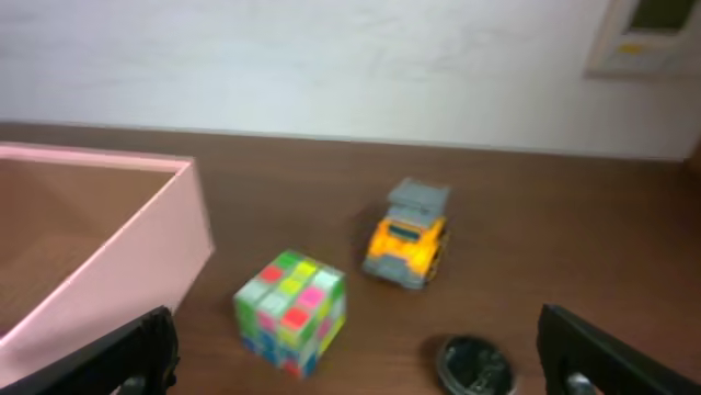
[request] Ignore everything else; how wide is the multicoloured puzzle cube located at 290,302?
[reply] 7.8 centimetres
